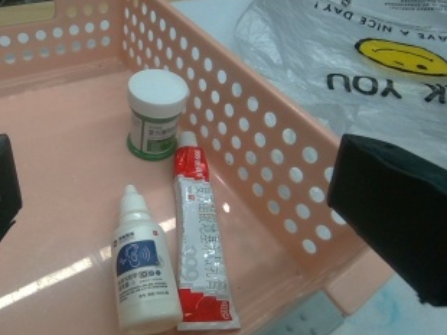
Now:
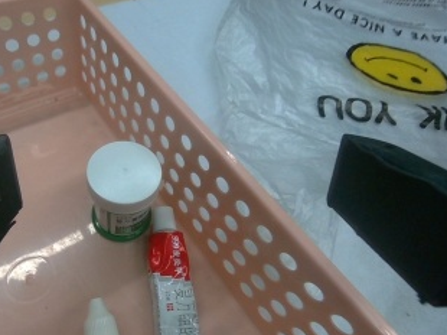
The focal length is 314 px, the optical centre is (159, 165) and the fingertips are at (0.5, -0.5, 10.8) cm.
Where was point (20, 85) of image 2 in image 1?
[73, 49]
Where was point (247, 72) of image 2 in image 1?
[263, 52]
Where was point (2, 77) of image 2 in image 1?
[60, 39]
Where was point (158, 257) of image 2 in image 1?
[182, 163]
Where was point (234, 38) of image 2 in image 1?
[252, 26]
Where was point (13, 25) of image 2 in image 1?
out of view
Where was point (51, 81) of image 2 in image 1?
[97, 49]
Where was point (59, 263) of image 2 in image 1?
[99, 172]
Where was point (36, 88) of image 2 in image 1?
[85, 54]
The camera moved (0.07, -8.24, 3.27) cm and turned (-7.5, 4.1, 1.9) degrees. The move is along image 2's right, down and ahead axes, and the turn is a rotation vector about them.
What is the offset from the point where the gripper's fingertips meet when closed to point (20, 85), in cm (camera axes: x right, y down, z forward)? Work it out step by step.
In image 1: (73, 49)
Lens distortion: small
With the camera's turn undone = (73, 49) rotated by (7.5, -4.1, -1.9) degrees = (37, 0)
Parallax in y = 0 − 85 = -85 px
Pixels from centre = 0 − 165 = -165 px
Depth = (focal length × move down − pixels from centre × move ahead) / parallax = (314 × (-8.24) − (-165) × 3.27) / (-85) = (-2587.36 − (-539.55)) / (-85) = -2047.81 / (-85) = 24.1 cm
Right of the camera = (x − centre x) × depth / focal length = (20 − 159) × 24.1 / 314 = -10.7 cm
Down from the camera = (y − centre y) × depth / focal length = (85 − 165) × 24.1 / 314 = -6.1 cm
From the fingertips = (right, down, depth) − fingertips = (-10.7, -6.1, 24.1) − (0.5, -0.5, 10.8) = (-11.2, -5.6, 13.3) cm
Would the fingertips close on that exact spot? no
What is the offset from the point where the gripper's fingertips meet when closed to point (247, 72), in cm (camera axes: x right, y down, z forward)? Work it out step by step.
In image 1: (263, 52)
Lens distortion: small
With the camera's turn undone = (263, 52) rotated by (7.5, -4.1, -1.9) degrees = (239, 3)
Parallax in y = 3 − 72 = -69 px
Pixels from centre = 3 − 165 = -162 px
Depth = (focal length × move down − pixels from centre × move ahead) / parallax = (314 × (-8.24) − (-162) × 3.27) / (-69) = (-2587.36 − (-529.74)) / (-69) = -2057.62 / (-69) = 29.8 cm
Right of the camera = (x − centre x) × depth / focal length = (247 − 159) × 29.8 / 314 = 8.4 cm
Down from the camera = (y − centre y) × depth / focal length = (72 − 165) × 29.8 / 314 = -8.8 cm
From the fingertips = (right, down, depth) − fingertips = (8.4, -8.8, 29.8) − (0.5, -0.5, 10.8) = (7.9, -8.3, 19.0) cm
Would the fingertips close on that exact spot? no
